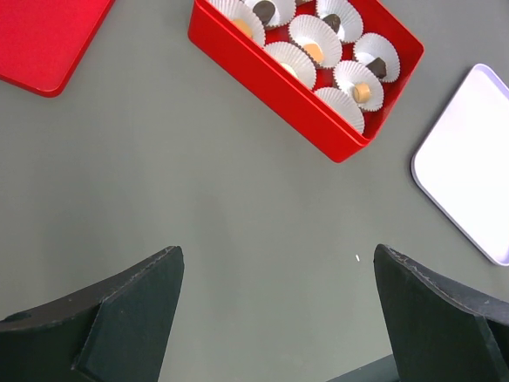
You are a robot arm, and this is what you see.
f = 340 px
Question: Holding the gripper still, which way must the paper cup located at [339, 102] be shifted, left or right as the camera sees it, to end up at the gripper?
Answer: left

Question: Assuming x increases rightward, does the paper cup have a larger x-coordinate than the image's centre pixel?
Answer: yes

